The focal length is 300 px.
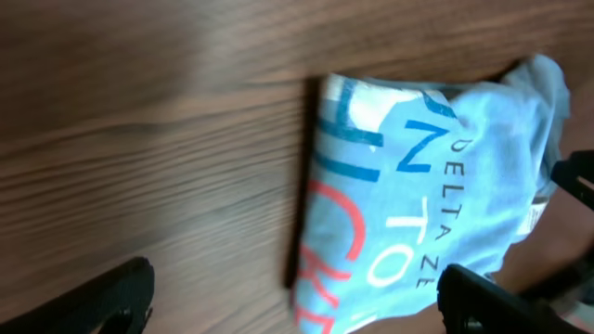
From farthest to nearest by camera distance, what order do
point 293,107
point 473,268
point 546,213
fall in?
point 546,213 > point 473,268 > point 293,107

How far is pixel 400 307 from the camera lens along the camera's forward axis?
22.7 centimetres

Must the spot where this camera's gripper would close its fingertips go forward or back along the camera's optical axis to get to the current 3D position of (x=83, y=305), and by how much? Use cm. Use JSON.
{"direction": "back", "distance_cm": 3.0}

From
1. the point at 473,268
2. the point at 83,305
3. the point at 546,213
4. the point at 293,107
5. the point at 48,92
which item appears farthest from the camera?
the point at 546,213

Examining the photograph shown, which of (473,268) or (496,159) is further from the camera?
(473,268)

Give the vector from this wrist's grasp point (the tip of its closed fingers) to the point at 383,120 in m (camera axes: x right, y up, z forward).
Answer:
(0.048, 0.060, 0.071)

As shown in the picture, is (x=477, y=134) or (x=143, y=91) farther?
(x=477, y=134)

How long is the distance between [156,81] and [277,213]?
11.4 centimetres

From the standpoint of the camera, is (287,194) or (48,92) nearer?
(48,92)

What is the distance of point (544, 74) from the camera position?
22.2 cm

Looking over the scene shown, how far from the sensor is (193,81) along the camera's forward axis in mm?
160

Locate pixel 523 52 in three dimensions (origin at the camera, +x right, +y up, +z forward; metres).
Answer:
(0.181, 0.092, 0.239)

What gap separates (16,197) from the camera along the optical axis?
0.496 ft

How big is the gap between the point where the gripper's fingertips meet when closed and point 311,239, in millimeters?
104

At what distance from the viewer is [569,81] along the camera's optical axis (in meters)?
0.272

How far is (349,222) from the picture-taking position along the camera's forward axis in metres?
0.182

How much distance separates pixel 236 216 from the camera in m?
0.202

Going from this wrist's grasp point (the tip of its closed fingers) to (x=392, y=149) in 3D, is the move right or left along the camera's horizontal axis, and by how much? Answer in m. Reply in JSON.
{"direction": "right", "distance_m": 0.055}

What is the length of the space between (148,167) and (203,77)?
5.9cm

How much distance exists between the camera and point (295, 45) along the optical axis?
0.172m

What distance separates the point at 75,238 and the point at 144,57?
109 mm

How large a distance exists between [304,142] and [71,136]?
5.04 inches

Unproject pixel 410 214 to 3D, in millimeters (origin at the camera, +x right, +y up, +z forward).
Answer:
(71, -30, 189)

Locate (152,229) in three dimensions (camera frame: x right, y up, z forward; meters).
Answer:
(-0.089, -0.038, 0.184)

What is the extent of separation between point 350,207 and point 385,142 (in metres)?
0.043

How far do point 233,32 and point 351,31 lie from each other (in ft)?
0.231

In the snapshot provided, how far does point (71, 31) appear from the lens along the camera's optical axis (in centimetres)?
13.4
